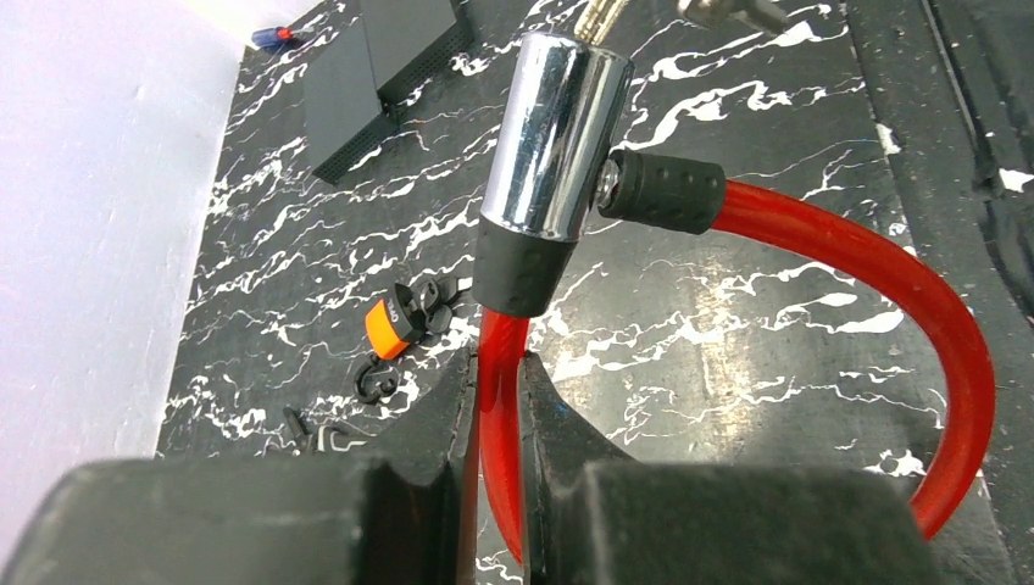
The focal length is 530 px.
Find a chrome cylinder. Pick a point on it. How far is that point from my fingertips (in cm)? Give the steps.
Where the fingertips would meet: at (498, 360), depth ≈ 14.9 cm
Chrome cylinder: at (572, 78), depth ≈ 10.0 cm
Forward = object depth - fingertip depth = 10.0 - 14.9 = -4.9 cm
Right of the fingertips ≈ 1.5 cm
Down from the fingertips ≈ -5.9 cm
Total distance = √(forward² + right² + down²) = √((-4.9)² + 1.5² + (-5.9)²) = 7.8 cm
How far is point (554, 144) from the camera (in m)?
0.105
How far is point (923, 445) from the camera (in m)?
0.222
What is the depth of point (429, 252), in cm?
42.6
